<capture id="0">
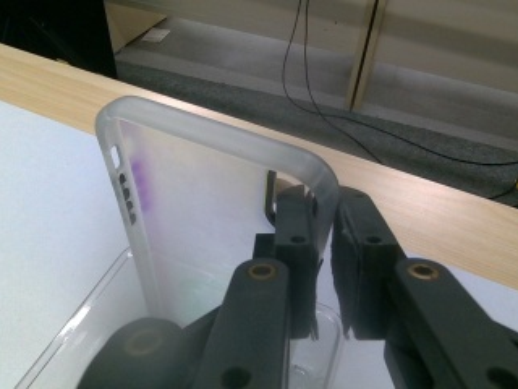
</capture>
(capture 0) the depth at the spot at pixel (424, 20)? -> approximately 112.2 centimetres
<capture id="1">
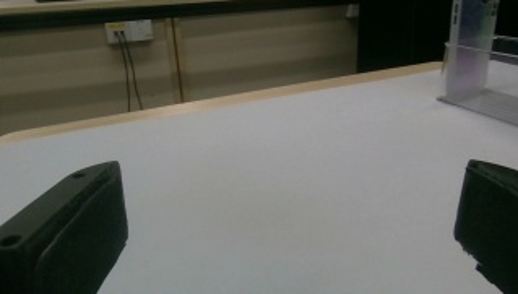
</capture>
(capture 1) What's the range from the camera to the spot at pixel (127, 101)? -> approximately 147.2 centimetres
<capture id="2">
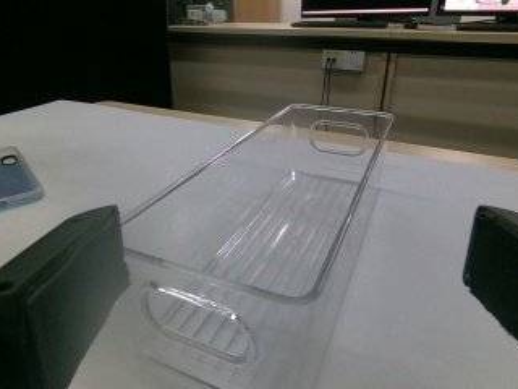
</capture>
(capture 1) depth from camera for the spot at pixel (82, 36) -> approximately 130.3 centimetres
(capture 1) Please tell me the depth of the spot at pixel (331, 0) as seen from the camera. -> approximately 135.7 centimetres
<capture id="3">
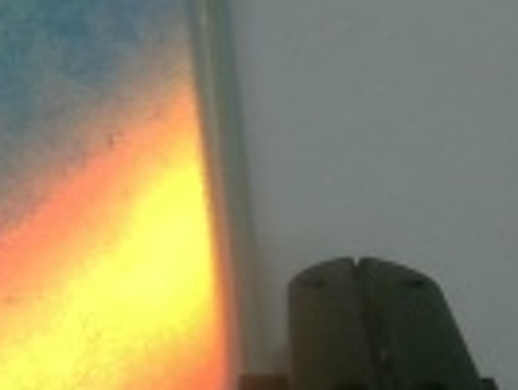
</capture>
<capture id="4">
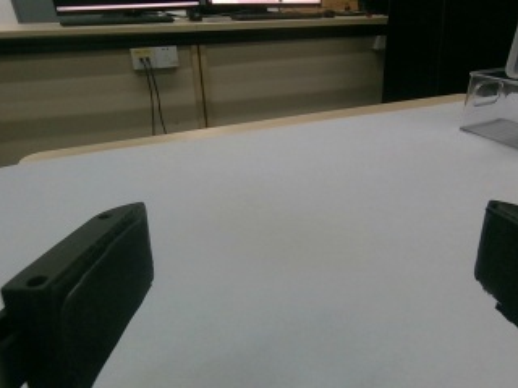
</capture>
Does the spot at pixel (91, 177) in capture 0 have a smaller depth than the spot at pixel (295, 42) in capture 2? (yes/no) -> yes
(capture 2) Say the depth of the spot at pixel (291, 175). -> approximately 36.6 centimetres
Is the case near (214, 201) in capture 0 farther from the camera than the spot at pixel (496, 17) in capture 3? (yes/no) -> no
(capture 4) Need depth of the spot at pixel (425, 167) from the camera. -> approximately 35.8 centimetres
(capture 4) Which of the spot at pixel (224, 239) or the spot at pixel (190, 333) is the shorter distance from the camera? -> the spot at pixel (190, 333)
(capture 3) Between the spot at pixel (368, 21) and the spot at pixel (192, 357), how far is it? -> approximately 6.5 centimetres
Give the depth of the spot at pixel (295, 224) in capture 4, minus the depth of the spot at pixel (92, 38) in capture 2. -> -84.9 centimetres
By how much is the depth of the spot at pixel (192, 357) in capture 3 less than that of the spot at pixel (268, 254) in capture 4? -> 13.8 centimetres
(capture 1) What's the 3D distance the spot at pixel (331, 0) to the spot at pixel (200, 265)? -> approximately 134.0 centimetres
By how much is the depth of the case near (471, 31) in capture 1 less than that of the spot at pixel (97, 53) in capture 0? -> 86.8 centimetres
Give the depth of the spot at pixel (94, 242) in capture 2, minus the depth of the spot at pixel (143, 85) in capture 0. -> -160.5 centimetres
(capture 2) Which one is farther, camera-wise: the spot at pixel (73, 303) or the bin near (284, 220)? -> the bin near (284, 220)
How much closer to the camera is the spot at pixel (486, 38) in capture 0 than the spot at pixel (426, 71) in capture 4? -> 16.5 centimetres
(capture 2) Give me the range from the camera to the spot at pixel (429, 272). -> approximately 23.7 centimetres
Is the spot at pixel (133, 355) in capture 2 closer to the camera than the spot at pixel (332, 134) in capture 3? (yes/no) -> no
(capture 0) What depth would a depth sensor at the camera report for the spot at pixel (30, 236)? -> approximately 25.1 centimetres
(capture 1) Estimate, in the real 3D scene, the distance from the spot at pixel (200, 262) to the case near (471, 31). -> approximately 42.5 centimetres
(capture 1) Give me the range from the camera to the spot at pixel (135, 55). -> approximately 142.4 centimetres
